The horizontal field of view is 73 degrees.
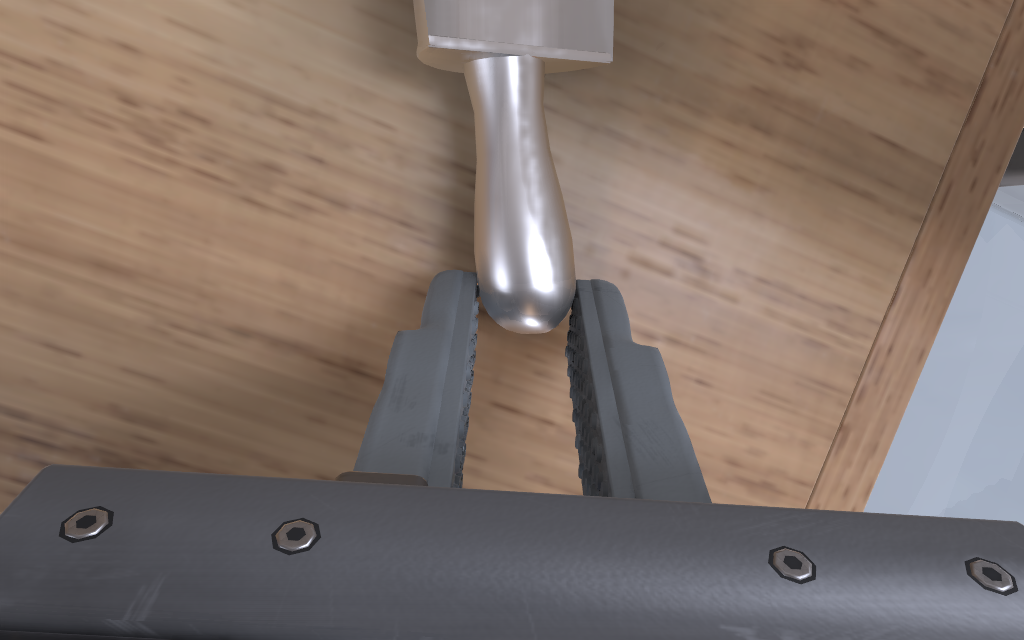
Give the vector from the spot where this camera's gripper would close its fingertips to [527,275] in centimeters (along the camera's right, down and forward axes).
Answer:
(0.1, -0.8, -1.9)

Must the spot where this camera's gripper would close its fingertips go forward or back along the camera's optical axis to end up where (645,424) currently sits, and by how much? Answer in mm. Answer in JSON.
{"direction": "back", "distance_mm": 54}

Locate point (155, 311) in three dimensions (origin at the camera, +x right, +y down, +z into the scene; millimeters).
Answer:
(-82, -2, 159)

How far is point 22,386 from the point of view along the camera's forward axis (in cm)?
15.6

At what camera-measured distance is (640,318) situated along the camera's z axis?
0.18 metres

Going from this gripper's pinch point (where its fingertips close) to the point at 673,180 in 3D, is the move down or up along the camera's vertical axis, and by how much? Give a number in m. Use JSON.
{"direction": "up", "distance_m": 0.034}

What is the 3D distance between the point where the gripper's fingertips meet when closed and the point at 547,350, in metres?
0.02

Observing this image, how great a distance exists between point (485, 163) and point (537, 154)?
11mm

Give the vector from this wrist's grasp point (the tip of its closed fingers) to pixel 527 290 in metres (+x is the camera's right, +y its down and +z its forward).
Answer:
(0.001, -0.004, -0.018)

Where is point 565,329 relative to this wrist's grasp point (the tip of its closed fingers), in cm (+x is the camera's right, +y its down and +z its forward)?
(1.1, 0.4, 1.2)

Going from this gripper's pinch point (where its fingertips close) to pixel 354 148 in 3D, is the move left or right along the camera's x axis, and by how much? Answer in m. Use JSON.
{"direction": "left", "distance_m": 0.040}

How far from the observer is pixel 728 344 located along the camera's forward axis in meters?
0.18

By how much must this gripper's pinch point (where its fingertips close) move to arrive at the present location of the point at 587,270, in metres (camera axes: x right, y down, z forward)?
(0.016, -0.011, 0.011)

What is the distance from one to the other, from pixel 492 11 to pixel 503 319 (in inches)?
2.83

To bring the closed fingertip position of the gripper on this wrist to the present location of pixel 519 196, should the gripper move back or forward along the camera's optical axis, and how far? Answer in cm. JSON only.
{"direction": "back", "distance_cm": 1.9}

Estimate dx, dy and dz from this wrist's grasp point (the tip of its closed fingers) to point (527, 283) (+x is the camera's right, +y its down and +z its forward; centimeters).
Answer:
(0.1, -0.6, -1.9)

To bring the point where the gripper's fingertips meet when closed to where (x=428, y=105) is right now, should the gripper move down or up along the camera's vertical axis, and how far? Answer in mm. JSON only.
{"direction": "up", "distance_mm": 49}

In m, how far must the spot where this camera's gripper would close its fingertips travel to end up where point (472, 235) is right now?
0.02

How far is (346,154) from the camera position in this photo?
162 millimetres
